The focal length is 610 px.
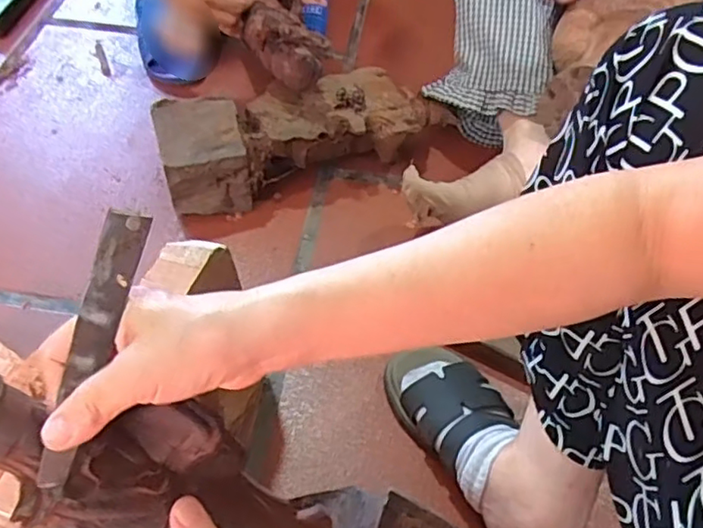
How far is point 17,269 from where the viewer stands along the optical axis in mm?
716

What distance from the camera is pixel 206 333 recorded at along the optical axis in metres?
0.279

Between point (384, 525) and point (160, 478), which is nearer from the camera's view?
point (160, 478)

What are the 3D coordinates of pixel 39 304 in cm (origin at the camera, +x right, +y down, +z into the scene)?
(-35.5, 4.6, 69.0)

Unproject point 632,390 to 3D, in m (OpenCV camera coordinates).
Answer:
(0.173, 0.078, 0.374)

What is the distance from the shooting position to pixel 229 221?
30.34 inches

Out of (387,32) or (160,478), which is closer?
(160,478)

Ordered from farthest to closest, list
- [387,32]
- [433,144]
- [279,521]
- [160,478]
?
[387,32]
[433,144]
[279,521]
[160,478]

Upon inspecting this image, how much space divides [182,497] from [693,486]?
0.953 feet

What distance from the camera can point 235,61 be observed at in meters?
0.956

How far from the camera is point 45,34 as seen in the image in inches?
38.45

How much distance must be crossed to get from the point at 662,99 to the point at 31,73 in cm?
90.1

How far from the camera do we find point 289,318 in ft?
0.946

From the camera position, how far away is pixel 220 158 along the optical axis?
0.703 meters

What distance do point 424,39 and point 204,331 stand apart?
845mm

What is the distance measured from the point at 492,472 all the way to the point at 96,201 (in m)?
0.580

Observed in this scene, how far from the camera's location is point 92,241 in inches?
29.32

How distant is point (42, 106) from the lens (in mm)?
877

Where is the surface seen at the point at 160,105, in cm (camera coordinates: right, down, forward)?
(-23.5, -19.5, 74.9)

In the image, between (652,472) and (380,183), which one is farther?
(380,183)

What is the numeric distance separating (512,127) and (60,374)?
60.7cm

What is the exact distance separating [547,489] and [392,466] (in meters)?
0.189

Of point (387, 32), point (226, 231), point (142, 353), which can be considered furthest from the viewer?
point (387, 32)
